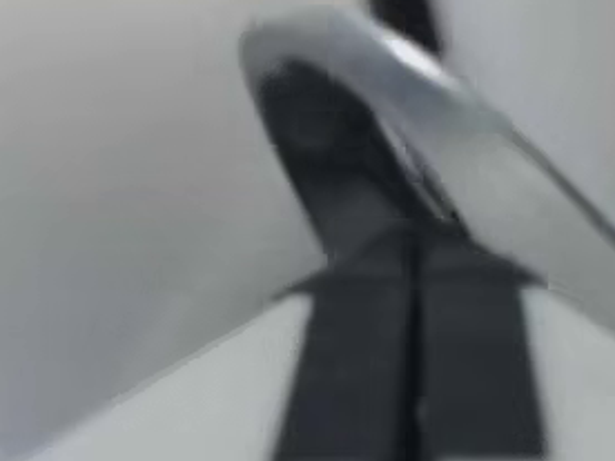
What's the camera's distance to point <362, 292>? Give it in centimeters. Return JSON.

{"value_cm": 9.5}

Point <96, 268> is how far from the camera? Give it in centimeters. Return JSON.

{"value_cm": 85.1}

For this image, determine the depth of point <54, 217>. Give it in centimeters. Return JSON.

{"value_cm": 83.9}

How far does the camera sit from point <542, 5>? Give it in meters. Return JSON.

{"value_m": 0.631}

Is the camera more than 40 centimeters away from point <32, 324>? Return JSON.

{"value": true}

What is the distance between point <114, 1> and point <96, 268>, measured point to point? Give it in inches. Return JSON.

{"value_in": 6.4}

